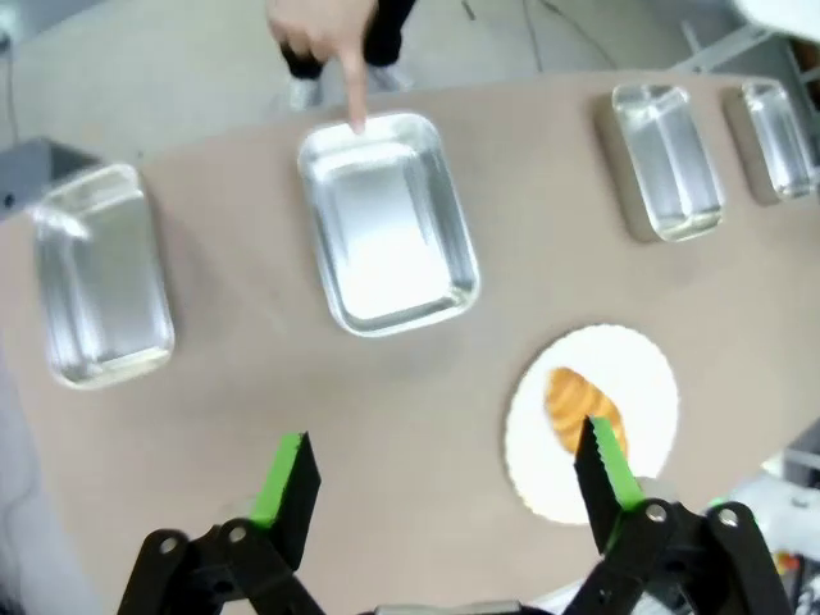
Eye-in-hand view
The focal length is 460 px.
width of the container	14cm.
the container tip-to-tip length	20cm.
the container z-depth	44cm.
